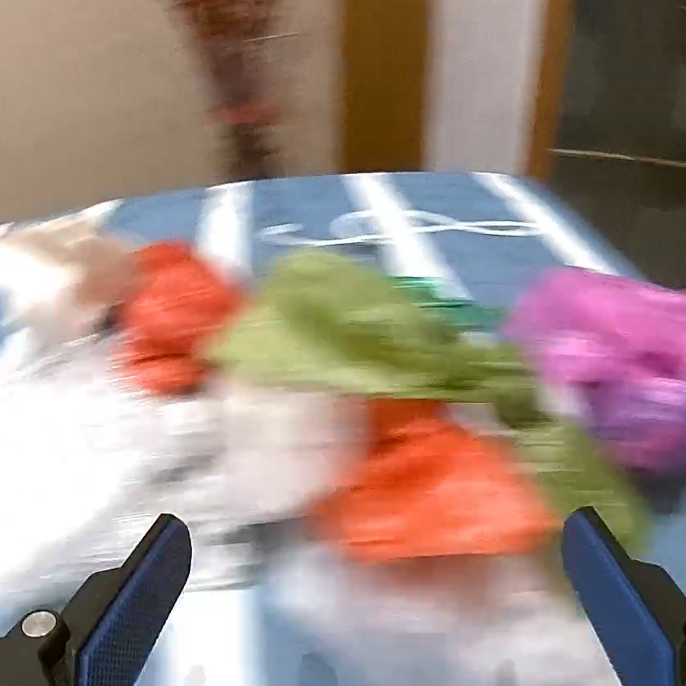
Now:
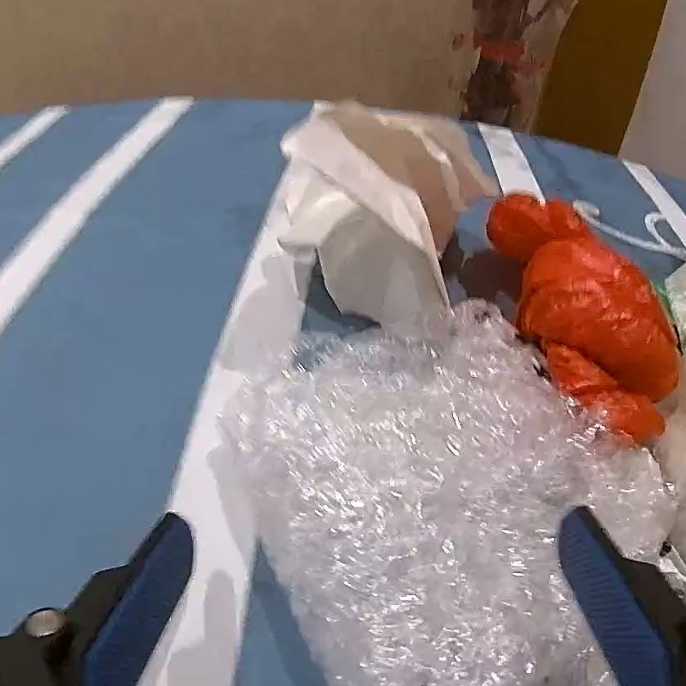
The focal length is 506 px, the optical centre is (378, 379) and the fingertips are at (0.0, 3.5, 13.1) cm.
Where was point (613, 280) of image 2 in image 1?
[170, 292]
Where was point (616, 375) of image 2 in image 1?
[166, 353]
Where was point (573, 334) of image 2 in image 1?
[138, 330]
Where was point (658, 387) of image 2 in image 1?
[203, 354]
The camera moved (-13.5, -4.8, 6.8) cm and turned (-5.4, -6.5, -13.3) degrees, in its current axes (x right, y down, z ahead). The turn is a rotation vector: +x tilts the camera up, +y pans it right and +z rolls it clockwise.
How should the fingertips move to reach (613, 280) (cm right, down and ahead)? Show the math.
Same point in image 1: (170, 292)
Lens distortion: too large to triangulate
Estimated depth ≈ 15.5 cm
Right of the camera ≈ 7.9 cm
Down from the camera ≈ -3.3 cm
Offset = (right, down, depth) - fingertips = (7.9, -3.3, 15.5) - (0.0, 3.5, 13.1) = (7.9, -6.8, 2.4) cm
Between the fingers? no
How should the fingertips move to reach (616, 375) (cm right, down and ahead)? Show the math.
Same point in image 1: (166, 353)
Lens distortion: too large to triangulate
Estimated depth ≈ 14.5 cm
Right of the camera ≈ 7.4 cm
Down from the camera ≈ -0.1 cm
Offset = (right, down, depth) - fingertips = (7.4, -0.1, 14.5) - (0.0, 3.5, 13.1) = (7.4, -3.6, 1.4) cm
Between the fingers? no
